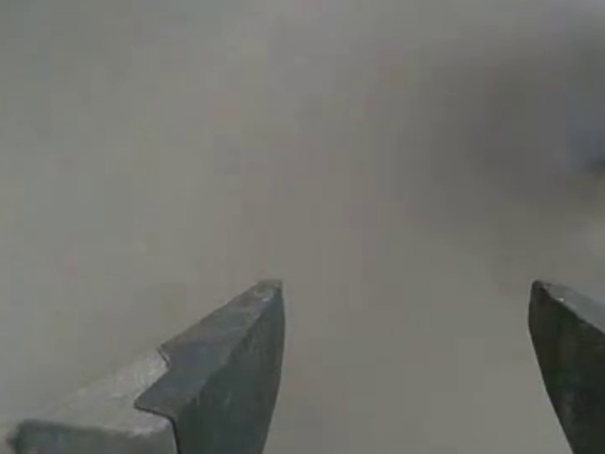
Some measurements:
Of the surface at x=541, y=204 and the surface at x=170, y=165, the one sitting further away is the surface at x=541, y=204.
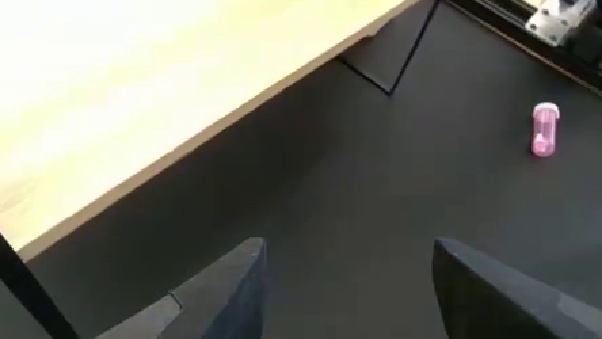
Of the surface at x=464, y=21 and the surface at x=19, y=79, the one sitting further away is the surface at x=464, y=21.
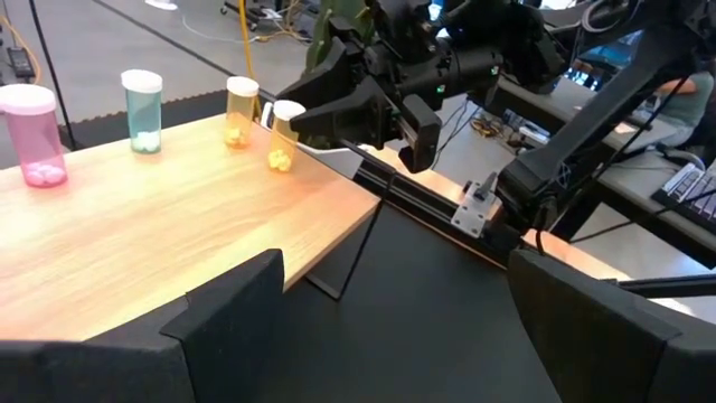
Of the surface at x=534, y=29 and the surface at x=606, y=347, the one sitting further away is the surface at x=534, y=29.
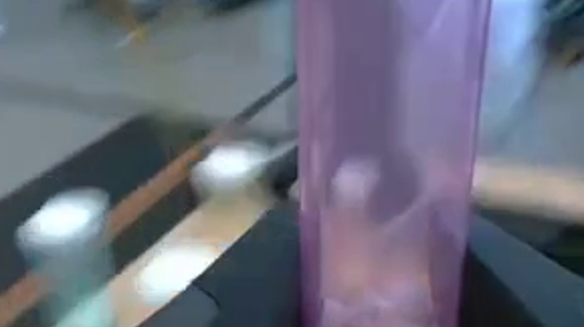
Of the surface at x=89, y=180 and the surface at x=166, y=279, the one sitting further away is the surface at x=89, y=180.
